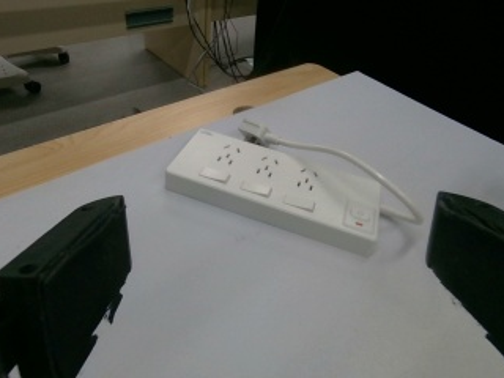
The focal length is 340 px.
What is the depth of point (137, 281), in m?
0.280
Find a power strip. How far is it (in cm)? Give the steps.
Pixel: (311, 200)
Opposite edges: (174, 158), (376, 220)
Apparent size = sqrt((376 - 174)**2 + (220 - 158)**2) = 211 px
True size ~ 20.9 cm
Depth = focal length * true size / apparent size = 340 * 20.9 / 211 = 33.7 cm
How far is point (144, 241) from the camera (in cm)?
30.8
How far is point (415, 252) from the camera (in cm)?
33.2
